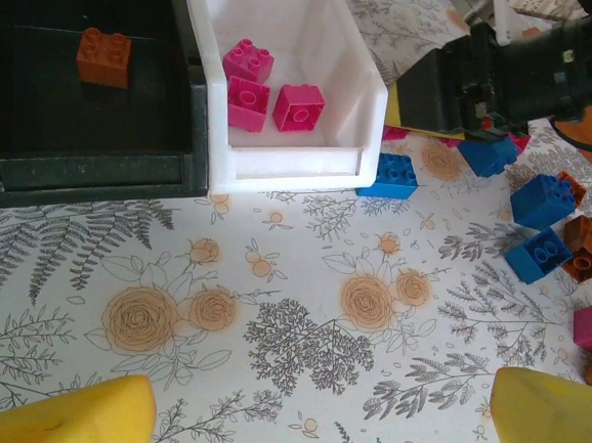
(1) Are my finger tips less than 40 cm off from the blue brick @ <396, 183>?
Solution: yes
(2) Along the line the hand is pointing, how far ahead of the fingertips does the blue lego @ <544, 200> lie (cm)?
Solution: 25.8 cm forward.
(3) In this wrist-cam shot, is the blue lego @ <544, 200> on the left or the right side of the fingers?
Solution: Pretty sure it's right.
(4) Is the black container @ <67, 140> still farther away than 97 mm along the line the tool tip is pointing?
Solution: yes
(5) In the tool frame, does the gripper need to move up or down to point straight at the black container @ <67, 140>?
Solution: It's up.
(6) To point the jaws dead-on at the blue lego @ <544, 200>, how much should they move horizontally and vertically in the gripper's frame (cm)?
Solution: To center the blue lego @ <544, 200> on the tool axis, the gripper moves 19.6 cm to the right and 4.2 cm down.
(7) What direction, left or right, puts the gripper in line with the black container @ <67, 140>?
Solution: My answer: left.
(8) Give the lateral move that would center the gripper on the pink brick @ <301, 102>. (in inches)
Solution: Estimate: 0.5 in to the left.
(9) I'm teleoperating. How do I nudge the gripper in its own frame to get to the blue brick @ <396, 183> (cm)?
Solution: You'd move 6.2 cm to the right, 2.1 cm down and 23.5 cm forward.
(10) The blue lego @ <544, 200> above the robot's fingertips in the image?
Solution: Yes.
